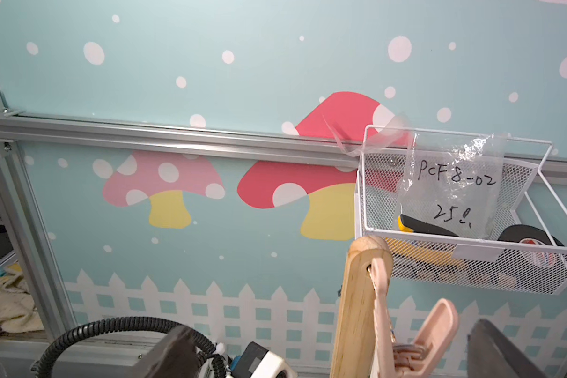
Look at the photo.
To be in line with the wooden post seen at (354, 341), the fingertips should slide 0.7 inches right.
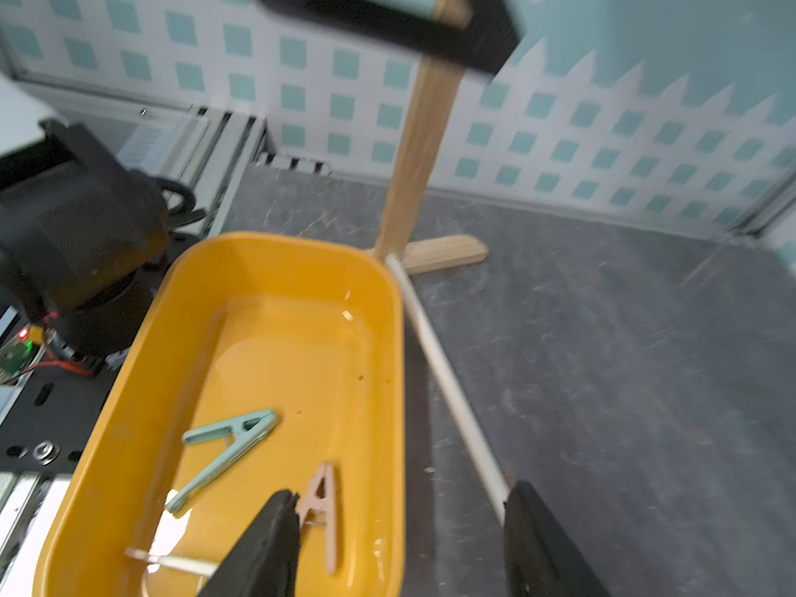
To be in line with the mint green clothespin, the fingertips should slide 4.1 inches left.
